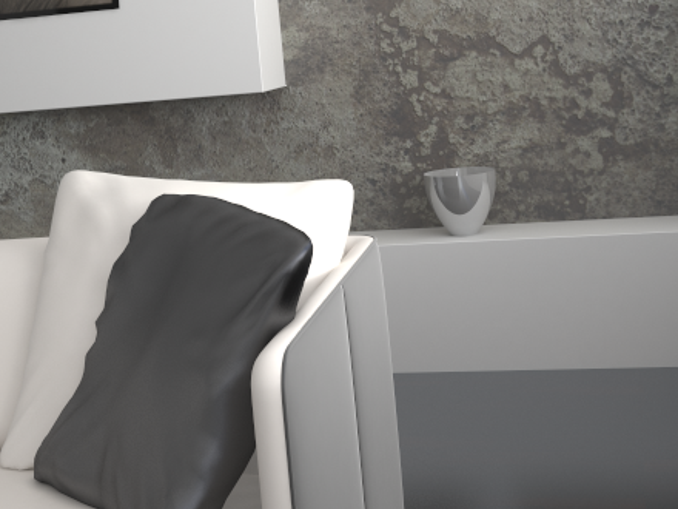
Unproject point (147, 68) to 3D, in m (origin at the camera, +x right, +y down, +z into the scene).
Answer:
(-0.59, -0.57, 4.16)

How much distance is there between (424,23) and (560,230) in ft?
2.51

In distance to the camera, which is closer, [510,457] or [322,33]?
[510,457]

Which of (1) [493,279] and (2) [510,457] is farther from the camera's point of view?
(1) [493,279]

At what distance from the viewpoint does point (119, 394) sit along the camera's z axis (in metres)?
2.05

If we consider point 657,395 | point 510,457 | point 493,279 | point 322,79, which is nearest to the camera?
point 510,457

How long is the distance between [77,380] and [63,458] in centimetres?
20

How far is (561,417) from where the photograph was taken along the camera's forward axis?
142 inches

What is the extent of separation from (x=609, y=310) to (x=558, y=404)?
1.37 feet

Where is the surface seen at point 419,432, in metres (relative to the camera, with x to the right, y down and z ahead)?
(0.20, 0.45, 3.58)

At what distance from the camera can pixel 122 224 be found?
2312 mm

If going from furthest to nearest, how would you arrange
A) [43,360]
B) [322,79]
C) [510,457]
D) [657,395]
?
[322,79] → [657,395] → [510,457] → [43,360]

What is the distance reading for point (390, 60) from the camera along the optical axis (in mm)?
4277

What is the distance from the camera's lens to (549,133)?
4.22 m

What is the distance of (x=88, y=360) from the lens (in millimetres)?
2199

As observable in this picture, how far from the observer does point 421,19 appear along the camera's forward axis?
4.23 meters

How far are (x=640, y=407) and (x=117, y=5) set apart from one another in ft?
6.33

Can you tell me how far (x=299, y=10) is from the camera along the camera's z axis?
4.31 m

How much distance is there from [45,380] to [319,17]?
225 centimetres

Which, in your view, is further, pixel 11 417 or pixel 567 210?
pixel 567 210

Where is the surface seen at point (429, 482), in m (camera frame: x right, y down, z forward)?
(0.20, 0.51, 3.21)

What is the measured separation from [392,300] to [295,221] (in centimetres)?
188

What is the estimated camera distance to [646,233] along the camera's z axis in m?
3.94
